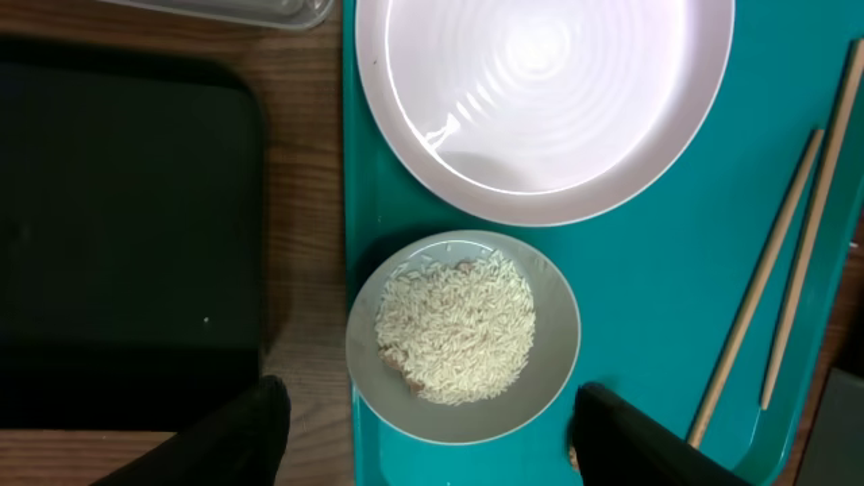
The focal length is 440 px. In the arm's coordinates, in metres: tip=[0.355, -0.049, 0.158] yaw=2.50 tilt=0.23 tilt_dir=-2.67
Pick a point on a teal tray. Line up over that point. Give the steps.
Teal tray: pixel (655, 261)
Spot straight below the gripper: (404, 249)
Error right in the picture ≈ 0.157 m
Error up in the picture ≈ -0.019 m
Picture right, in the arm's axes = (cos(yaw), sin(yaw)) = (cos(2.50), sin(2.50)) = (-0.801, 0.598)
Picture up, in the arm's axes = (-sin(yaw), cos(yaw)) = (-0.598, -0.801)
Move = error right × picture right + error up × picture up = 0.157 × (-0.801, 0.598) + (-0.019) × (-0.598, -0.801) = (-0.114, 0.109) m
Target = tip + move = (0.355, -0.049) + (-0.114, 0.109) = (0.241, 0.060) m
Distance to move = √((-0.114)² + 0.109²) = 0.158 m
Lined up before the move (within 0.02 m)? 0.158 ≥ 0.02, so no
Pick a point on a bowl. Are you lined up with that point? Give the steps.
Bowl: pixel (542, 96)
Spot straight below the gripper: (404, 249)
Error right in the picture ≈ 0.075 m
Error up in the picture ≈ 0.076 m
Picture right, in the arm's axes = (cos(yaw), sin(yaw)) = (cos(2.50), sin(2.50)) = (-0.801, 0.598)
Picture up, in the arm's axes = (-sin(yaw), cos(yaw)) = (-0.598, -0.801)
Move = error right × picture right + error up × picture up = 0.075 × (-0.801, 0.598) + 0.076 × (-0.598, -0.801) = (-0.106, -0.016) m
Target = tip + move = (0.355, -0.049) + (-0.106, -0.016) = (0.249, -0.065) m
Distance to move = √((-0.106)² + (-0.016)²) = 0.107 m
Lined up (within 0.02 m)? 0.107 ≥ 0.02, so no
